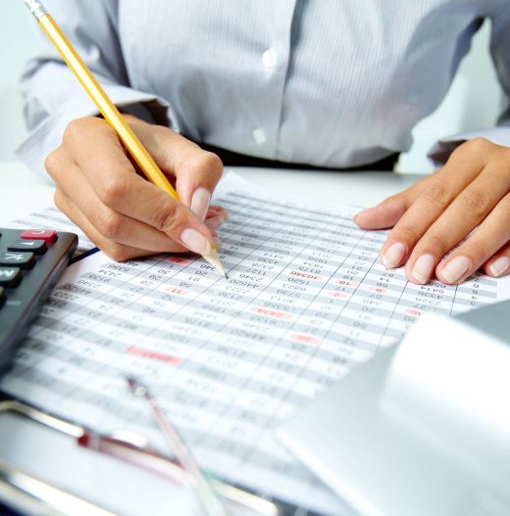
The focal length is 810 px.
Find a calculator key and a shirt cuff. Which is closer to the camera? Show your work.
Calculator key: pixel (28, 246), depth ≈ 32.2 cm
Shirt cuff: pixel (88, 109), depth ≈ 43.9 cm
Compare the depths: 32.2 < 43.9
Answer: calculator key
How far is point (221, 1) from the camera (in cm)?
45.6
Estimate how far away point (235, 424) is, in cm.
25.3
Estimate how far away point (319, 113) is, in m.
0.49
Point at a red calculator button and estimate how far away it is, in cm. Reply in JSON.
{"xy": [40, 235], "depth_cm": 33.1}
